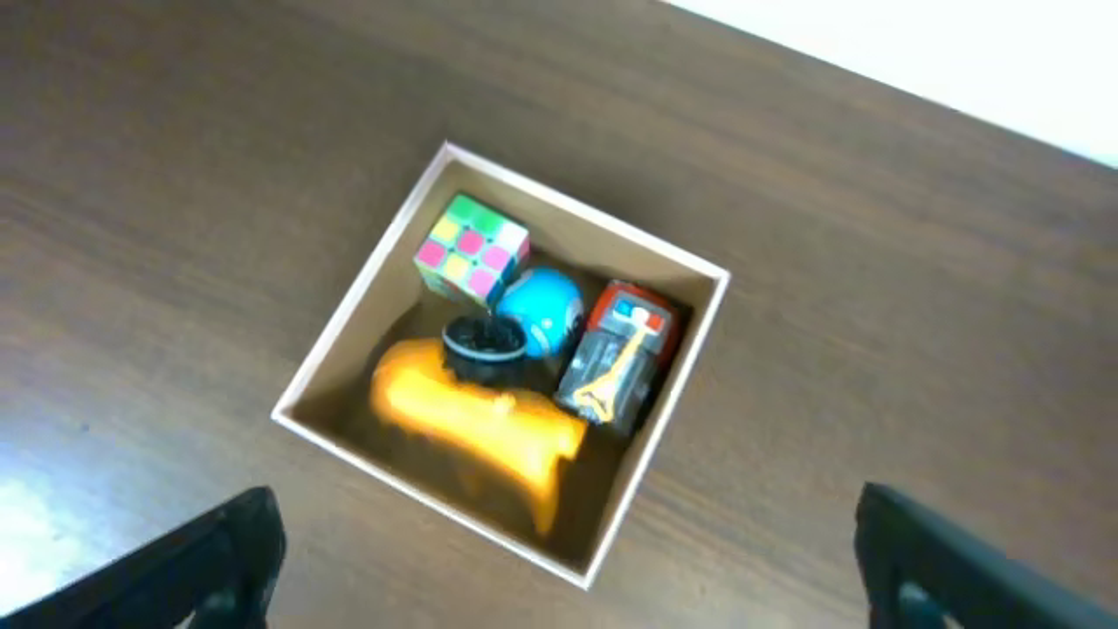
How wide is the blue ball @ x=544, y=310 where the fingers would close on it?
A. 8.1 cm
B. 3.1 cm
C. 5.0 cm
C
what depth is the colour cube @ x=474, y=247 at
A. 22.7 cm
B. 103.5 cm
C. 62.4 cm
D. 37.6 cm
D
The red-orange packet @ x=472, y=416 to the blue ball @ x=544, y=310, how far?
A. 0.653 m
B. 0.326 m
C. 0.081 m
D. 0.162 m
C
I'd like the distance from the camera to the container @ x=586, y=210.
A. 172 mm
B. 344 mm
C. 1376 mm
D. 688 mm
B
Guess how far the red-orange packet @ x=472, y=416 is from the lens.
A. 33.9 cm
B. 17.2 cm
A
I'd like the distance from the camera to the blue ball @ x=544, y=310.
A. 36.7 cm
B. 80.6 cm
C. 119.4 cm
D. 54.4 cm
A
